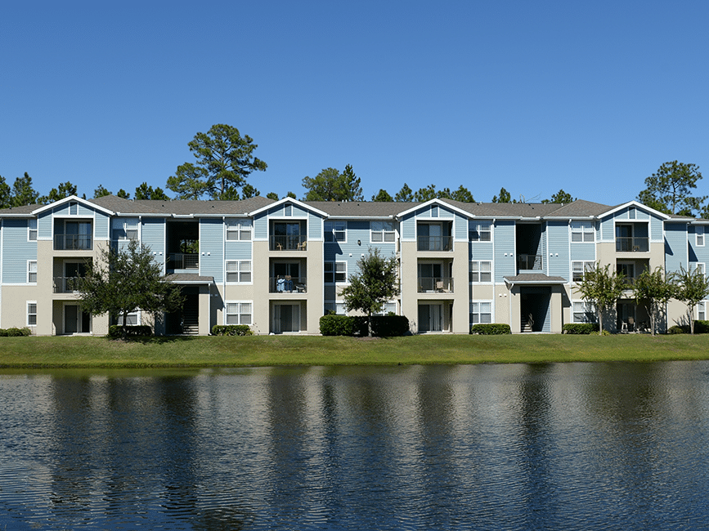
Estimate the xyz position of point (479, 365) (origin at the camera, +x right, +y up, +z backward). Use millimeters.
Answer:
(6841, -5494, -45227)

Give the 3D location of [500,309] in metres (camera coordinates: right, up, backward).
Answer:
(10.93, -3.29, -62.15)

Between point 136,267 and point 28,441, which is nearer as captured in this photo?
point 28,441

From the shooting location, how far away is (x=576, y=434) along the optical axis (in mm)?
21672

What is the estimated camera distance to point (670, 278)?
61.4 metres

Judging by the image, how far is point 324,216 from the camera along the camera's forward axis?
5952 centimetres

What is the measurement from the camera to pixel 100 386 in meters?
33.5

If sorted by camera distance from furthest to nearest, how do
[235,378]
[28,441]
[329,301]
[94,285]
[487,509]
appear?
1. [329,301]
2. [94,285]
3. [235,378]
4. [28,441]
5. [487,509]

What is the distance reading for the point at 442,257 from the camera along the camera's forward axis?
2388 inches

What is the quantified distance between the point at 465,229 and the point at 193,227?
21.1 meters

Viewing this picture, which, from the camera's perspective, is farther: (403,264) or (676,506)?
(403,264)

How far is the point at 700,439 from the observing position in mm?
21004

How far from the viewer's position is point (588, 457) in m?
18.6

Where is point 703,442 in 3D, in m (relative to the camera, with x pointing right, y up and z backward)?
(8.59, -4.36, -20.56)

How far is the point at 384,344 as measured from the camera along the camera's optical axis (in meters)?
51.7

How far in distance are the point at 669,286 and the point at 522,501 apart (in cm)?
4865

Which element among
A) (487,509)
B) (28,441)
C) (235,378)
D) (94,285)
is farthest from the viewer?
(94,285)

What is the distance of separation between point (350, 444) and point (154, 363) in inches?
1063

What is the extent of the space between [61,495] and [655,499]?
36.0ft

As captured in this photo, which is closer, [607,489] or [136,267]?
[607,489]

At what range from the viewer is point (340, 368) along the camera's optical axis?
43260mm

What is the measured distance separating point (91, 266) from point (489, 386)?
3333 cm

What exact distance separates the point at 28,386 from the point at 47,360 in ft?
41.0
